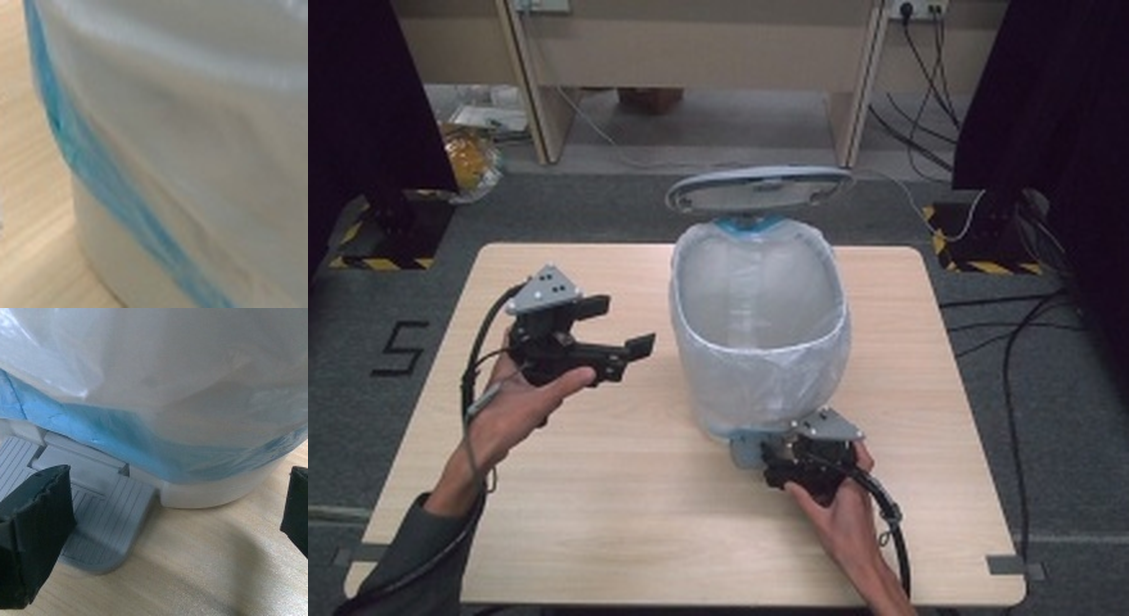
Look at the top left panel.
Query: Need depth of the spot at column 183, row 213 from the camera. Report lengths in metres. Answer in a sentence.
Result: In camera coordinates, the spot at column 183, row 213 has a depth of 0.218 metres.
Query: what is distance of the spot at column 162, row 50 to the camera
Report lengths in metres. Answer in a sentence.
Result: In camera coordinates, the spot at column 162, row 50 has a depth of 0.163 metres.
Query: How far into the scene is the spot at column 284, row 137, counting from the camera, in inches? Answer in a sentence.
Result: The range from the camera to the spot at column 284, row 137 is 6.2 inches.
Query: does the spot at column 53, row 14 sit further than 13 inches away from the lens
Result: No
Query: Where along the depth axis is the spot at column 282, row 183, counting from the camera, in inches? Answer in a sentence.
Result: In camera coordinates, the spot at column 282, row 183 has a depth of 6.9 inches.
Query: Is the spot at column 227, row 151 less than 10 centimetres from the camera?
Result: No
